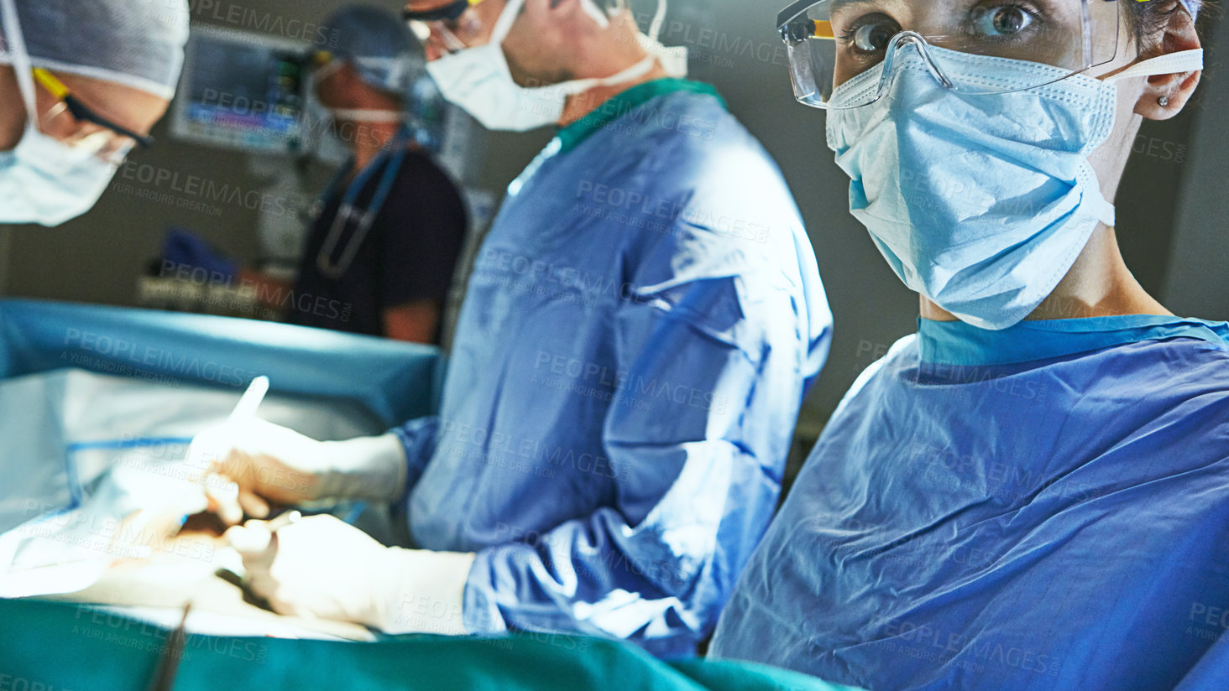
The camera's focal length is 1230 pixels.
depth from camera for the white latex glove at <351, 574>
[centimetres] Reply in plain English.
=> The distance between the camera and the white latex glove at <351, 574> comes out to 88.9 centimeters.
